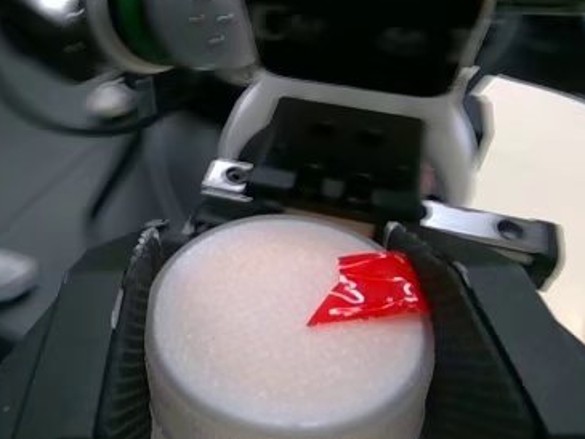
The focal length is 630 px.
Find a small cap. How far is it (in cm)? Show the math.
Location: (284, 414)
Edges: (146, 344), (427, 383)
Size in pixels = sqrt((427 - 146)**2 + (383 - 344)**2) = 284 px
Actual size ~ 3.4 cm
Depth = focal length * actual size / size in pixels = 630 * 3.4 / 284 = 7.5 cm
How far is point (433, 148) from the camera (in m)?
0.141
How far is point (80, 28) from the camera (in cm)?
31.4
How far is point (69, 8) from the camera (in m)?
0.310
